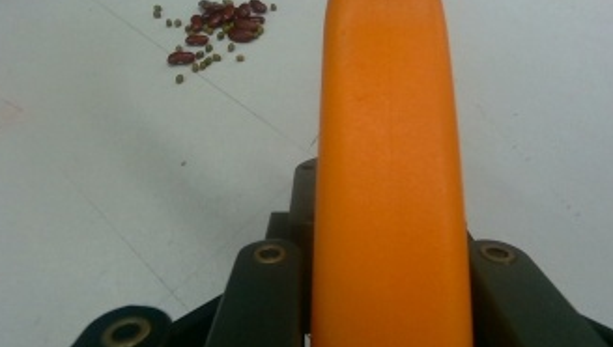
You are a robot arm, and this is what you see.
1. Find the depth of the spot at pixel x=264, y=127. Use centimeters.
approximately 22.4 cm
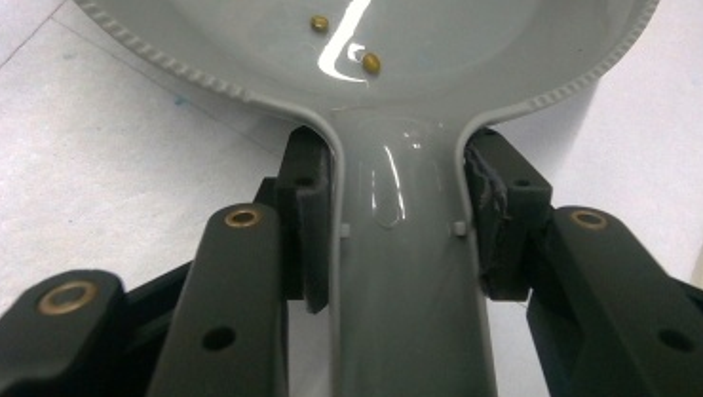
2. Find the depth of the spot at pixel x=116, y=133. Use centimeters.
approximately 11.2 cm
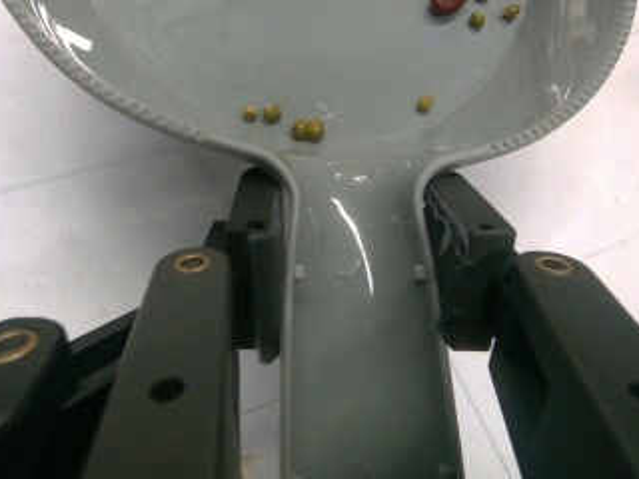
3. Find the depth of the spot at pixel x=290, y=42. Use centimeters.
approximately 11.6 cm
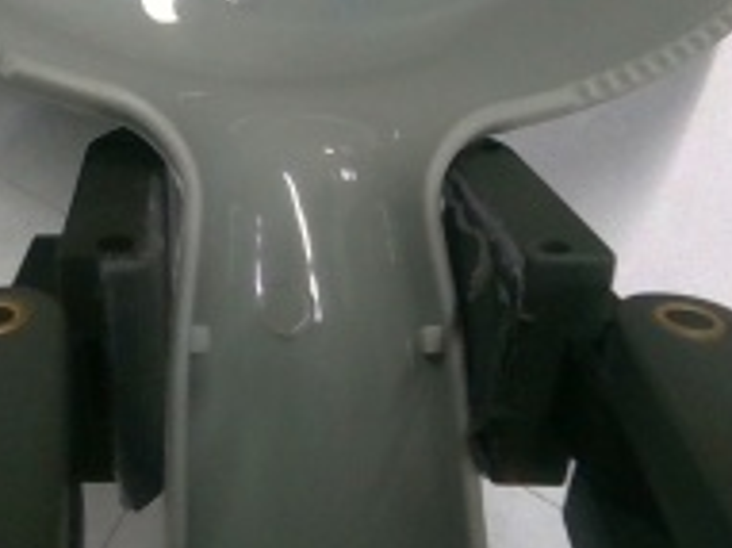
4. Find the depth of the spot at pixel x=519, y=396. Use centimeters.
approximately 8.1 cm
